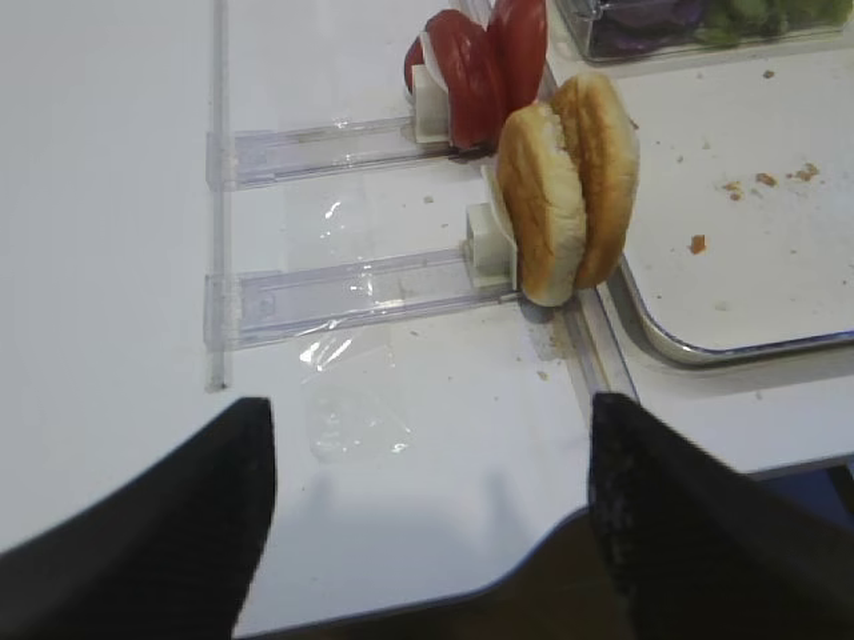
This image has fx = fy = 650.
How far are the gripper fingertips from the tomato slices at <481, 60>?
26.3 cm
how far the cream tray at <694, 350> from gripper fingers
20.5 cm
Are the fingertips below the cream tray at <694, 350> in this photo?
yes
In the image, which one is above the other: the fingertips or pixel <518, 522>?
the fingertips
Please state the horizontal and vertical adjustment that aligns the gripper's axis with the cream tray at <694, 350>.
right: 11.8 cm; down: 6.0 cm
